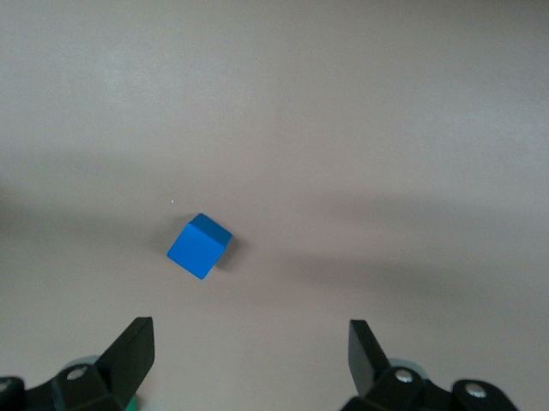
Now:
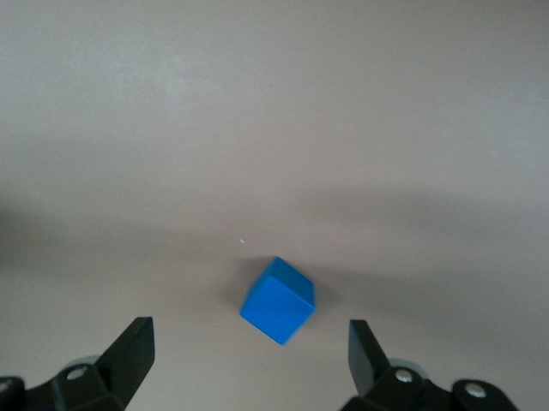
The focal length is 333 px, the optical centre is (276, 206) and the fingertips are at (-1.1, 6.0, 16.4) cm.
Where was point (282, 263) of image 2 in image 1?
[204, 217]
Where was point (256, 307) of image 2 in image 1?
[182, 251]
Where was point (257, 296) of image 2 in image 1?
[183, 242]
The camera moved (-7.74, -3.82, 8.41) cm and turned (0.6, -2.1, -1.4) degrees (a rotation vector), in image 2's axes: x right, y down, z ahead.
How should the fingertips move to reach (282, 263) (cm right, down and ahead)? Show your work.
Same point in image 1: (204, 217)
Lens distortion: small
With the camera's turn undone = (204, 217) rotated by (-0.6, 2.1, 1.4) degrees = (216, 219)
Parallax in x = 216 - 282 = -66 px
Pixels from centre = 216 - 276 = -60 px
Depth = (focal length · move right - pixels from centre · move ahead) / parallax = (333 · (-7.74) - (-60) · 8.41) / (-66) = (-2577.42 - (-504.6)) / (-66) = -2072.82 / (-66) = 31.4 cm
Right of the camera = (x - centre x) · depth / focal length = (282 - 276) · 31.4 / 333 = 0.6 cm
Down from the camera = (y - centre y) · depth / focal length = (263 - 206) · 31.4 / 333 = 5.4 cm
From the fingertips = (right, down, depth) - fingertips = (0.6, 5.4, 31.4) - (-1.1, 6.0, 16.4) = (1.7, -0.6, 15.0) cm
Between the fingers? no
